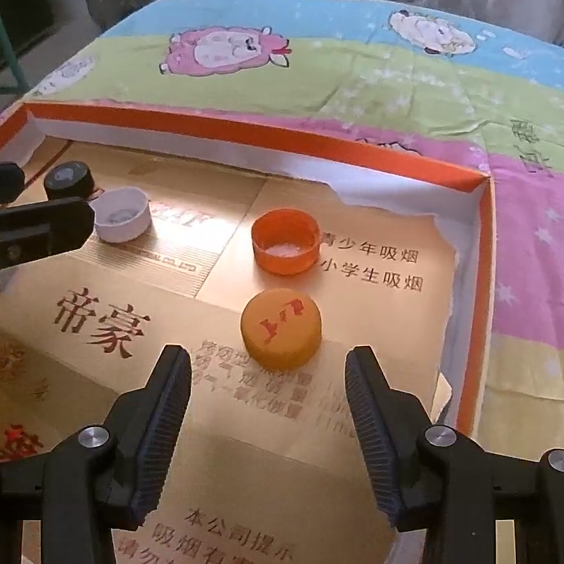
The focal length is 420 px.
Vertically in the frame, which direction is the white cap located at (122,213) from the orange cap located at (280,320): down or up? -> up
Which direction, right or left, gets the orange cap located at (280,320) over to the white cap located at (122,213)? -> left
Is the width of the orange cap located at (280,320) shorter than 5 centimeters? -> yep
